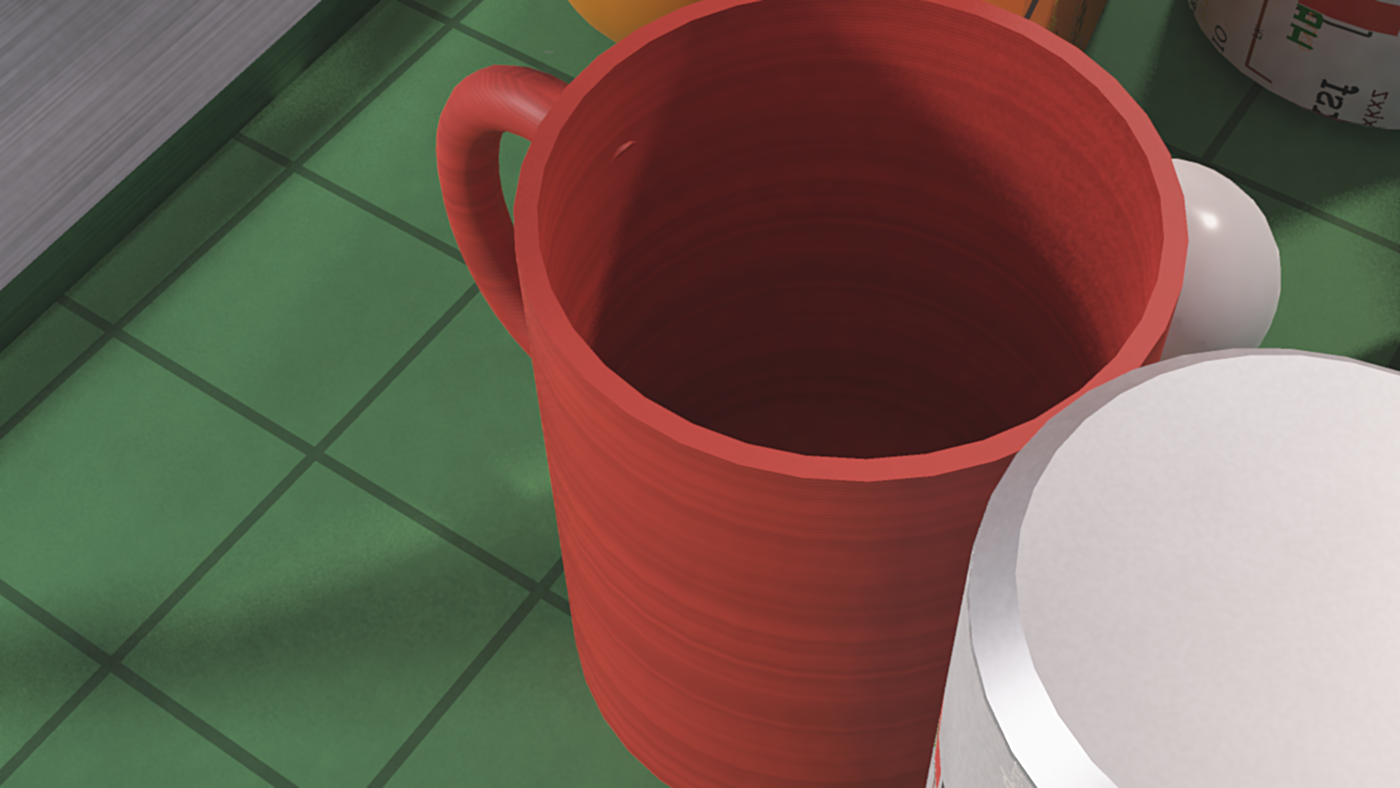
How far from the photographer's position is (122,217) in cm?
35.9

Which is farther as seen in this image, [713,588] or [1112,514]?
[713,588]

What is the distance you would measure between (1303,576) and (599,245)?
0.125m

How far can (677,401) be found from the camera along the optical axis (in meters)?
0.315

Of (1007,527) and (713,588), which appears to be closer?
(1007,527)

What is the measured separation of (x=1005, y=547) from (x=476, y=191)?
0.140 meters

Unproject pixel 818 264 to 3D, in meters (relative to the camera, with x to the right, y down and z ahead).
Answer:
(0.020, -0.021, 0.299)

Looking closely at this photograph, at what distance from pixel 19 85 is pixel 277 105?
2.03 inches

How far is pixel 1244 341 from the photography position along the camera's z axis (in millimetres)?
309

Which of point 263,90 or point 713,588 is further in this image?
point 263,90

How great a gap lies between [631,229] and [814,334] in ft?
0.177

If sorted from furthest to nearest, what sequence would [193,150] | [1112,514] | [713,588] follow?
[193,150] > [713,588] > [1112,514]

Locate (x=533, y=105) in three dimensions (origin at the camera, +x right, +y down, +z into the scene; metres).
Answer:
(-0.024, -0.041, 0.258)

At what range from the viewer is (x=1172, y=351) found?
30.6 cm

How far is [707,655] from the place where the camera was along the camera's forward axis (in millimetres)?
246

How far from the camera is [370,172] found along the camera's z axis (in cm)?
37.1

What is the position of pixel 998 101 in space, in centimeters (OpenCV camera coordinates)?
(4.3, -4.2, 25.7)

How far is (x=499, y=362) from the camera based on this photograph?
1.121ft

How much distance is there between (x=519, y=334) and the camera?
30.8 centimetres

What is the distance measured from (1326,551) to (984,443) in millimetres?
44

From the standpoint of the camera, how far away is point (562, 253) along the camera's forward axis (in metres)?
0.250

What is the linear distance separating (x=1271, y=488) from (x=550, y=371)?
8.9 cm

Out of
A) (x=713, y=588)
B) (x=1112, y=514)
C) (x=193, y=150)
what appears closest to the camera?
(x=1112, y=514)
